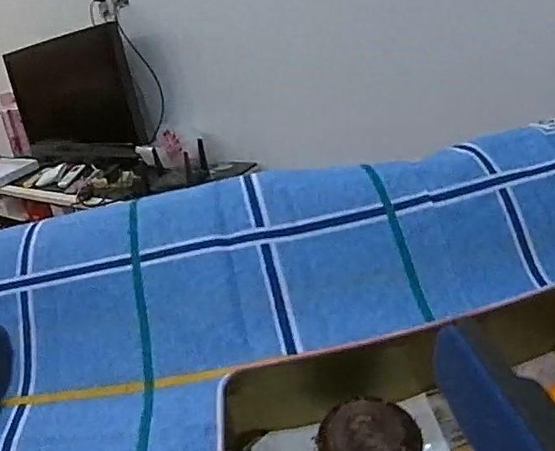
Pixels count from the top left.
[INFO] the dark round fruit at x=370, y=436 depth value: 18.0 centimeters
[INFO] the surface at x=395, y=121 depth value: 132.5 centimeters
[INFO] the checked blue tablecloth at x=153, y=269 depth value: 29.9 centimeters
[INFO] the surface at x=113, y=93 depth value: 165.3 centimeters
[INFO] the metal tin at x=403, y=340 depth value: 20.2 centimeters
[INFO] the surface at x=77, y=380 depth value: 26.6 centimeters
